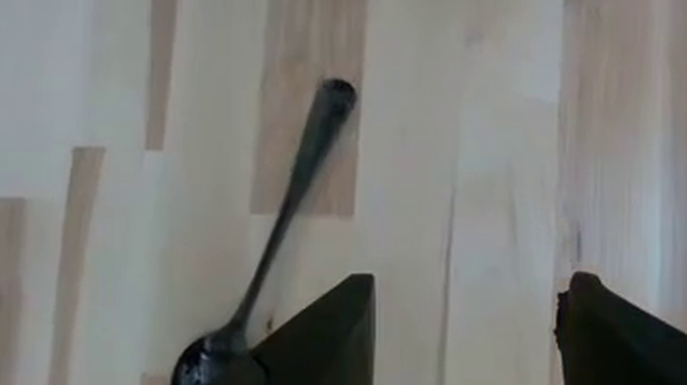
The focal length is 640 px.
(1) Depth estimate for point (656, 108), please.
Solution: ~0.260 m
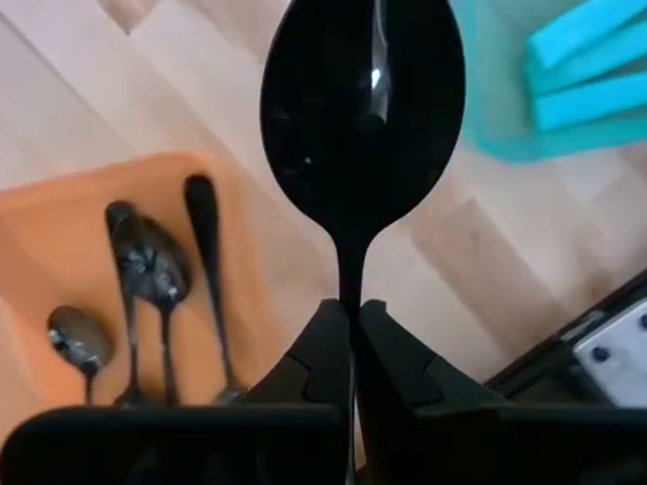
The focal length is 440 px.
(2) Depth estimate for point (379, 156), please.
Solution: ~0.094 m
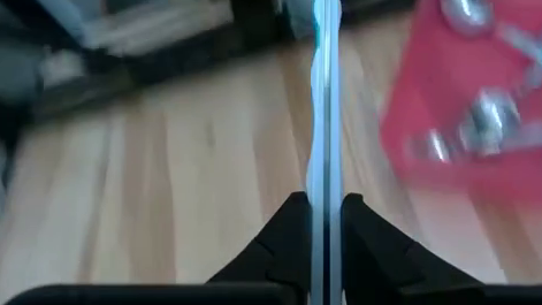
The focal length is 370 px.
(3) Depth estimate for point (503, 59), please.
Solution: ~0.332 m
